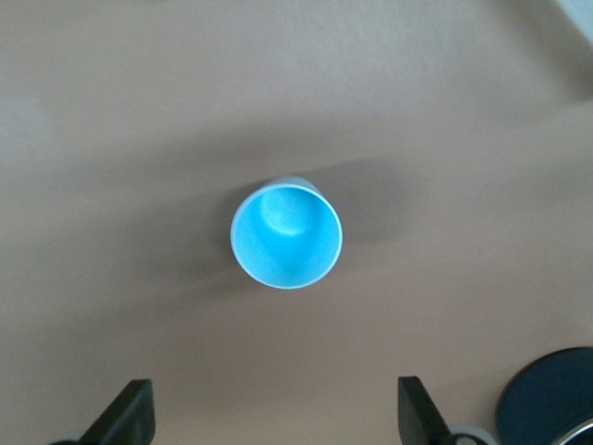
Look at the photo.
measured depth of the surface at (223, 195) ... 36.0 centimeters
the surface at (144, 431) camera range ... 14.1 centimeters
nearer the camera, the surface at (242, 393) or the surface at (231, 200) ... The surface at (231, 200)
